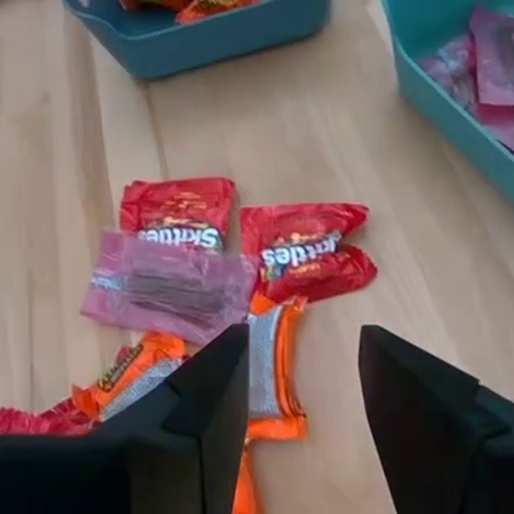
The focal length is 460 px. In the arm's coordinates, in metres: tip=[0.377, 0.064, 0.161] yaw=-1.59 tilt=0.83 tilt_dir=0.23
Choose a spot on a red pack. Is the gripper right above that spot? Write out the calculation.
Red pack: pixel (316, 269)
Spot straight below the gripper: (364, 417)
Offset right in the picture ≈ -0.020 m
Offset up in the picture ≈ 0.084 m
Picture right, in the arm's axes = (cos(yaw), sin(yaw)) = (cos(-1.59), sin(-1.59)) = (-0.019, -1.000)
Picture up, in the arm's axes = (-sin(yaw), cos(yaw)) = (1.000, -0.019)
Move = offset right × picture right + offset up × picture up = -0.020 × (-0.019, -1.000) + 0.084 × (1.000, -0.019) = (0.084, 0.018) m
Target = tip + move = (0.377, 0.064) + (0.084, 0.018) = (0.461, 0.082) m
Distance to move = √(0.084² + 0.018²) = 0.086 m
Lined up (within 0.02 m)? 0.086 ≥ 0.02, so no
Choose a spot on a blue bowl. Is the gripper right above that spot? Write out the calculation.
Blue bowl: pixel (157, 47)
Spot straight below the gripper: (364, 417)
Offset right in the picture ≈ -0.127 m
Offset up in the picture ≈ 0.264 m
Picture right, in the arm's axes = (cos(yaw), sin(yaw)) = (cos(-1.59), sin(-1.59)) = (-0.019, -1.000)
Picture up, in the arm's axes = (-sin(yaw), cos(yaw)) = (1.000, -0.019)
Move = offset right × picture right + offset up × picture up = -0.127 × (-0.019, -1.000) + 0.264 × (1.000, -0.019) = (0.266, 0.122) m
Target = tip + move = (0.377, 0.064) + (0.266, 0.122) = (0.643, 0.186) m
Distance to move = √(0.266² + 0.122²) = 0.293 m
Lined up (within 0.02 m)? 0.293 ≥ 0.02, so no
